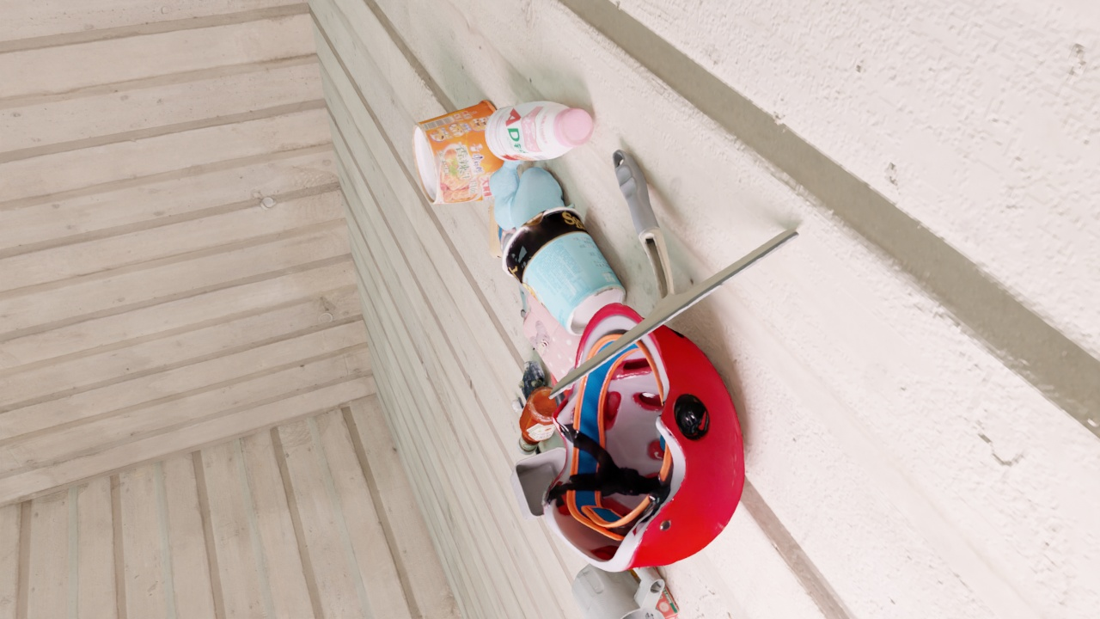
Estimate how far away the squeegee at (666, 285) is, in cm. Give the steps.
Opposite edges: (549, 396), (796, 230)
Real span ≈ 27.1 cm
Span in the image = sqrt((796 - 549)^2 + (396 - 230)^2) = 298 px
Focal length ≈ 790 px
Distance = focal length * real span / span in the image = 790 * 27.1 / 298 = 71.8 cm
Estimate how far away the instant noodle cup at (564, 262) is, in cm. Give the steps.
Opposite edges: (510, 232), (582, 330)
Real span ≈ 13.9 cm
Span in the image = sqrt((582 - 510)^2 + (330 - 232)^2) = 122 px
Distance = focal length * real span / span in the image = 790 * 13.9 / 122 = 90.0 cm
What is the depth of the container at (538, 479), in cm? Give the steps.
Opposite edges: (557, 447), (527, 518)
Real span ≈ 12.3 cm
Span in the image = sqrt((557 - 527)^2 + (518 - 447)^2) = 77 px
Distance = focal length * real span / span in the image = 790 * 12.3 / 77 = 126.2 cm
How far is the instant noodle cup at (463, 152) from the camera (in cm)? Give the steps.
Opposite edges: (483, 100), (482, 200)
Real span ≈ 14.8 cm
Span in the image = sqrt((483 - 482)^2 + (200 - 100)^2) = 100 px
Distance = focal length * real span / span in the image = 790 * 14.8 / 100 = 116.9 cm
